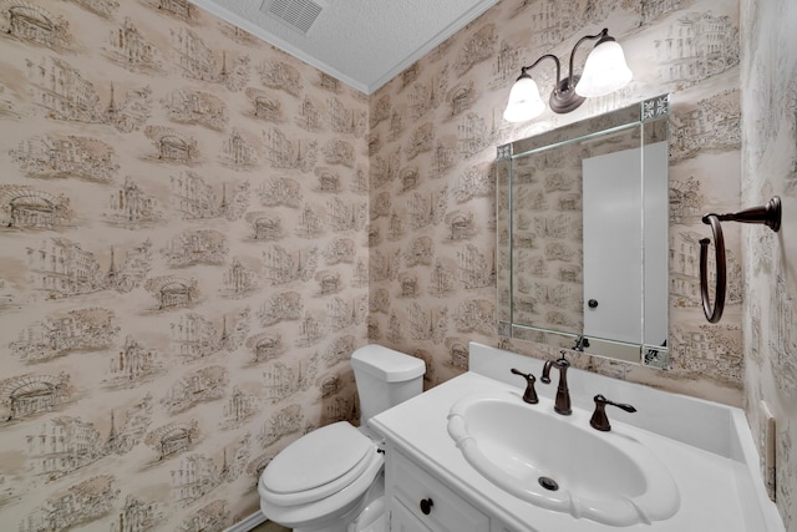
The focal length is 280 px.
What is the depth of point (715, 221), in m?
0.467
